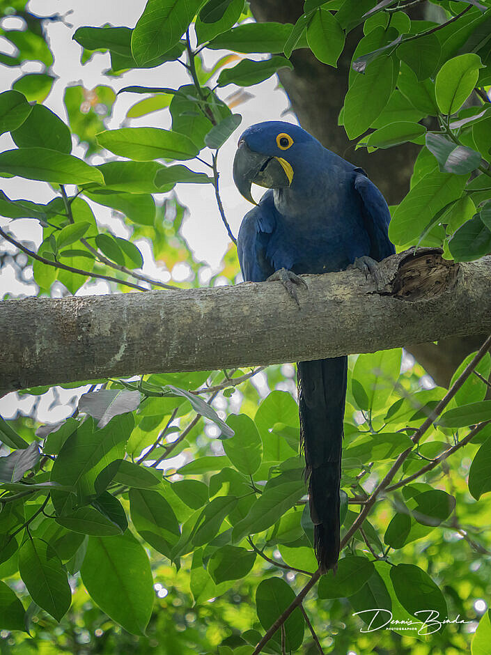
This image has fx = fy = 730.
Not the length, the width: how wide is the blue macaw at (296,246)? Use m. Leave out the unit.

0.30

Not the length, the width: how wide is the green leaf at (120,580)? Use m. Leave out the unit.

0.10

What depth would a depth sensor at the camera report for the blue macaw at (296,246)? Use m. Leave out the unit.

1.48

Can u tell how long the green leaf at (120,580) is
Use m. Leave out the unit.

0.16

